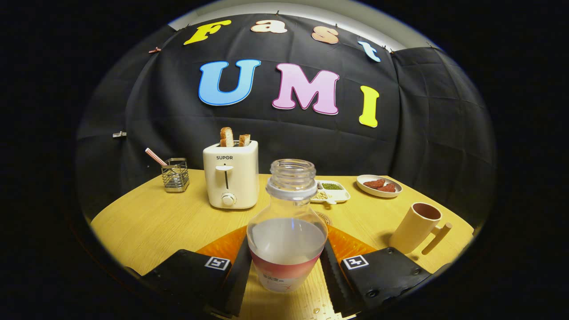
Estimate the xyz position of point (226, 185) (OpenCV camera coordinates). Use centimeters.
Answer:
(-13.4, 4.8, 29.5)

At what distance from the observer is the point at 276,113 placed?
2.066 ft

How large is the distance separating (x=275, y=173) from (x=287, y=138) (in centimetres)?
60.7

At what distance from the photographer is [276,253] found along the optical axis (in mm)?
80

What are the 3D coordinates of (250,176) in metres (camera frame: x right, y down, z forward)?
(-0.083, 0.027, 0.316)

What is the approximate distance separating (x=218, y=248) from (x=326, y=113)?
0.748 m

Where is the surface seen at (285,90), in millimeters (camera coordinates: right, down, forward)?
(-13, -415, 605)

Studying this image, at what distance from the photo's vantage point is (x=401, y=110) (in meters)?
0.796

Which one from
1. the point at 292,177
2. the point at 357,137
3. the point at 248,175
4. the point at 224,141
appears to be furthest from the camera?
the point at 357,137

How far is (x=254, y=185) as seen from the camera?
34.3 cm

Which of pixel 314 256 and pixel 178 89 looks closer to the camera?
pixel 314 256

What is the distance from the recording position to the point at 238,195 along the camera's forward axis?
315 millimetres

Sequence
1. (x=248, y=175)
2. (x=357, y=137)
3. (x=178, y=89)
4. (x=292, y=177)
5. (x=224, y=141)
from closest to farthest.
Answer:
1. (x=292, y=177)
2. (x=248, y=175)
3. (x=224, y=141)
4. (x=178, y=89)
5. (x=357, y=137)

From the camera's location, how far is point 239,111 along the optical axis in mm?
591

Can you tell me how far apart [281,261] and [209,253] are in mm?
53

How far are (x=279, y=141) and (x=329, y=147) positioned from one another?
26.7cm

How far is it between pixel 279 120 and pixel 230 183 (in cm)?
45.5

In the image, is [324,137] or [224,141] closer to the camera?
[224,141]

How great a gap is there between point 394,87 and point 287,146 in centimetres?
103.6

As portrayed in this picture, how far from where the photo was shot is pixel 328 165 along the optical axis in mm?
764

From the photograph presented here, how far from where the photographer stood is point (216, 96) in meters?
0.543

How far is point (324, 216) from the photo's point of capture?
32.4 cm

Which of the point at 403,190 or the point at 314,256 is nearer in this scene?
the point at 314,256
